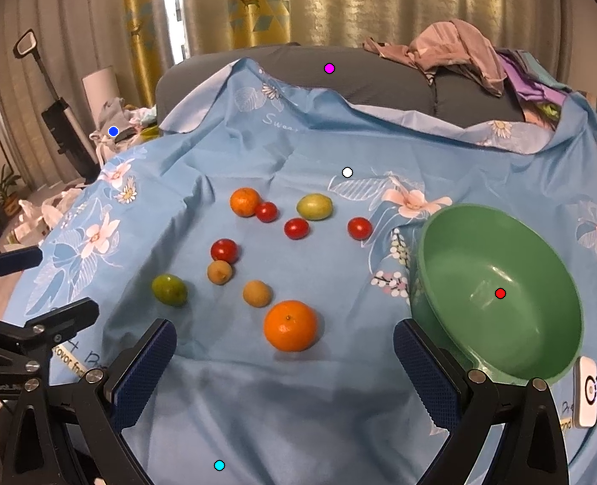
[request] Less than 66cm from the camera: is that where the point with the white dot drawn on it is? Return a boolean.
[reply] True
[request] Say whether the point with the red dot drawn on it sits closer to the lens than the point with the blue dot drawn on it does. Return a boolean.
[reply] True
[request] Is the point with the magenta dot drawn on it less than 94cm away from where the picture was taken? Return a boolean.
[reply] True
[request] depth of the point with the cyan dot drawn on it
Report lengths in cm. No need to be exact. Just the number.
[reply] 14
